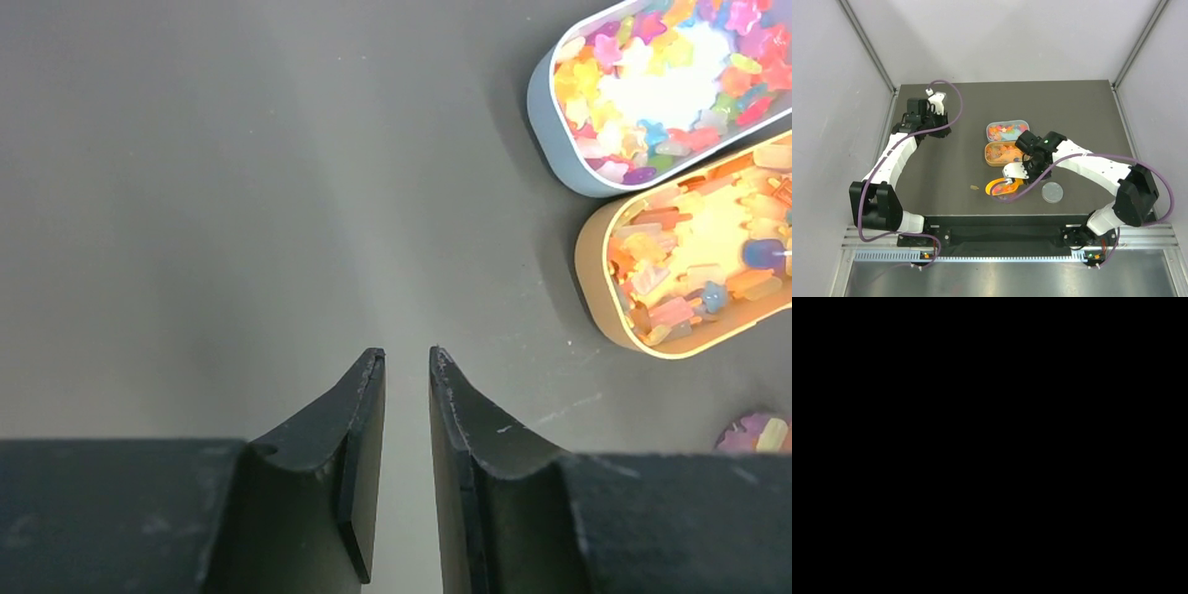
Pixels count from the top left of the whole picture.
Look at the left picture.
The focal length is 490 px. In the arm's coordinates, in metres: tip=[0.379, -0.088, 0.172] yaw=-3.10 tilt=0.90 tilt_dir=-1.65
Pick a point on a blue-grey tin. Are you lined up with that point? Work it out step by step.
Blue-grey tin: pixel (544, 104)
Spot straight below the gripper: (372, 333)
Gap right in the image ≈ 0.099 m
Gap up in the image ≈ 0.134 m
Image right, in the arm's axes = (cos(yaw), sin(yaw)) = (cos(-3.10), sin(-3.10)) = (-0.999, -0.042)
Image up, in the arm's axes = (-sin(yaw), cos(yaw)) = (0.042, -0.999)
Move = gap right × image right + gap up × image up = 0.099 × (-0.999, -0.042) + 0.134 × (0.042, -0.999) = (-0.093, -0.138) m
Target = tip + move = (0.379, -0.088) + (-0.093, -0.138) = (0.286, -0.226) m
Length of the move = √((-0.093)² + (-0.138)²) = 0.166 m
Lined up (within 0.02 m)? 0.166 ≥ 0.02, so no
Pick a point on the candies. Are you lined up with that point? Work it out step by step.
Candies: pixel (619, 63)
Spot straight below the gripper: (372, 333)
Gap right in the image ≈ 0.153 m
Gap up in the image ≈ 0.168 m
Image right, in the arm's axes = (cos(yaw), sin(yaw)) = (cos(-3.10), sin(-3.10)) = (-0.999, -0.042)
Image up, in the arm's axes = (-sin(yaw), cos(yaw)) = (0.042, -0.999)
Move = gap right × image right + gap up × image up = 0.153 × (-0.999, -0.042) + 0.168 × (0.042, -0.999) = (-0.146, -0.174) m
Target = tip + move = (0.379, -0.088) + (-0.146, -0.174) = (0.233, -0.262) m
Length of the move = √((-0.146)² + (-0.174)²) = 0.227 m
Lined up (within 0.02 m)? 0.227 ≥ 0.02, so no
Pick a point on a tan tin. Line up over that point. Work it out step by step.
Tan tin: pixel (594, 274)
Spot straight below the gripper: (372, 333)
Gap right in the image ≈ 0.132 m
Gap up in the image ≈ 0.036 m
Image right, in the arm's axes = (cos(yaw), sin(yaw)) = (cos(-3.10), sin(-3.10)) = (-0.999, -0.042)
Image up, in the arm's axes = (-sin(yaw), cos(yaw)) = (0.042, -0.999)
Move = gap right × image right + gap up × image up = 0.132 × (-0.999, -0.042) + 0.036 × (0.042, -0.999) = (-0.130, -0.042) m
Target = tip + move = (0.379, -0.088) + (-0.130, -0.042) = (0.249, -0.130) m
Length of the move = √((-0.130)² + (-0.042)²) = 0.137 m
Lined up before the move (within 0.02 m)? 0.137 ≥ 0.02, so no
